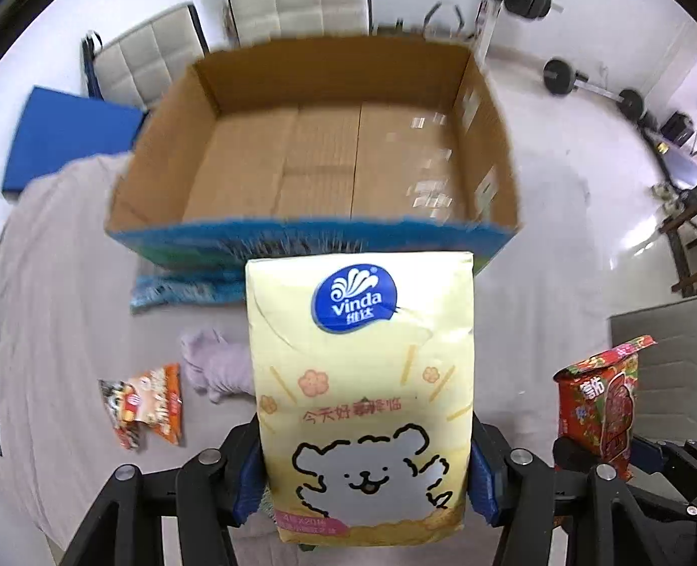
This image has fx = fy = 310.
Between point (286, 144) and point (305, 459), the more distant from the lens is point (286, 144).
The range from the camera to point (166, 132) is 250 mm.
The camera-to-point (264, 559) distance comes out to 186 mm.
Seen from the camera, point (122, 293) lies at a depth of 283 mm.
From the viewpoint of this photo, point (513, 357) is 240 mm away.
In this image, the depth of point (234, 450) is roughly 74 mm.
